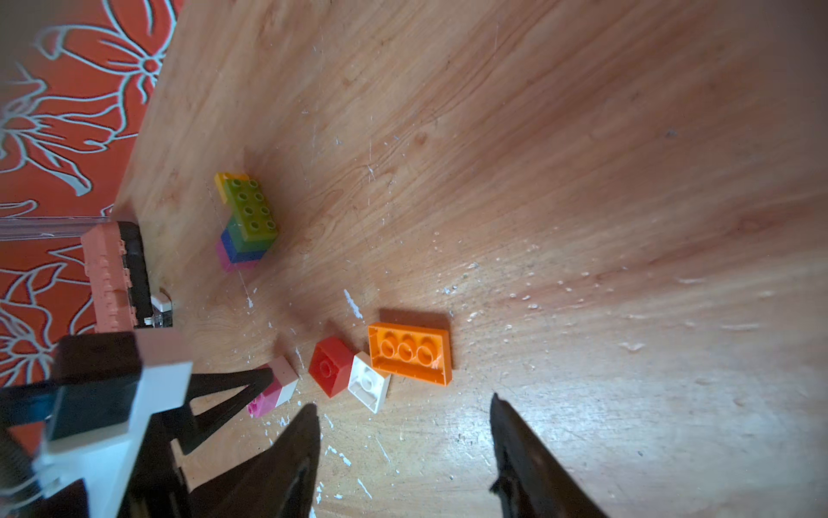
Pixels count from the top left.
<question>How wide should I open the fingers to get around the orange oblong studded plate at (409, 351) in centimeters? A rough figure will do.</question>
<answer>About 3 cm</answer>
